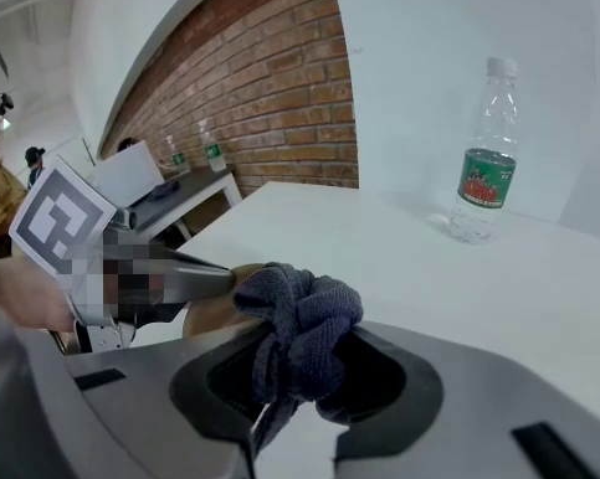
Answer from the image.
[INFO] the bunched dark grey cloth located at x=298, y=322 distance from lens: 3.6 in
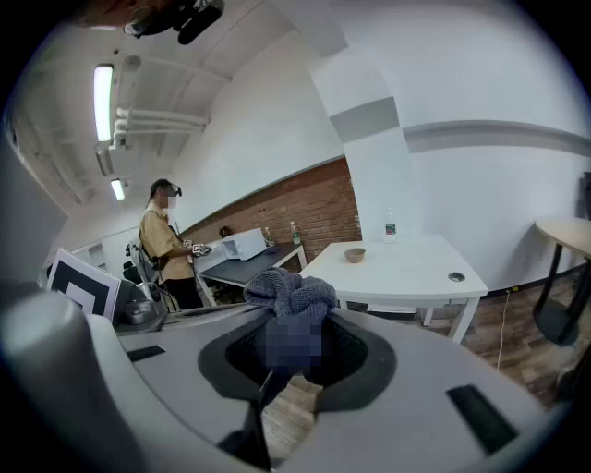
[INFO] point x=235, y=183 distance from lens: 60.6 in
